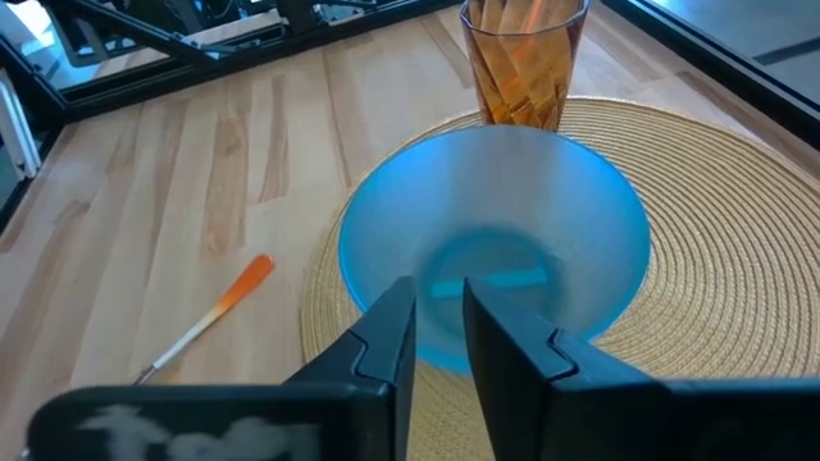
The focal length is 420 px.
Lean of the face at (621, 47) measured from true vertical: 90°
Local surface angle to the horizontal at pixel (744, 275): 2°
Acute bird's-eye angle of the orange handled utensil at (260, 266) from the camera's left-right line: 54°
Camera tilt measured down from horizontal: 50°
